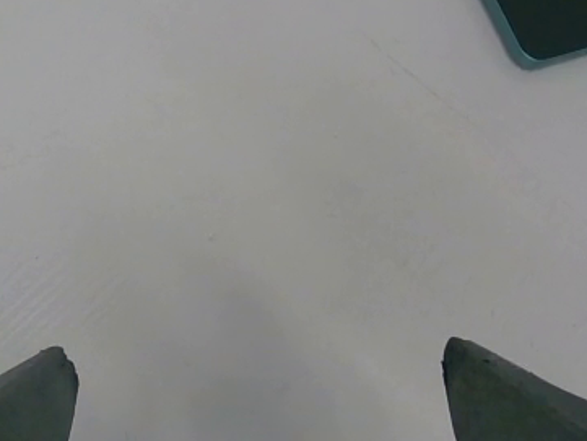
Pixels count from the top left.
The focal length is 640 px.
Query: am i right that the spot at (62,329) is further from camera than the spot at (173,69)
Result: No.
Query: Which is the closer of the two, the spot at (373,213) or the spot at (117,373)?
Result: The spot at (117,373).
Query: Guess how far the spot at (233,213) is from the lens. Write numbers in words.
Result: Thirty-one centimetres.
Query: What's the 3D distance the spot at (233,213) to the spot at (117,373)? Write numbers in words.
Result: Nine centimetres.
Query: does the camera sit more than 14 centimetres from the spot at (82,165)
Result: Yes.
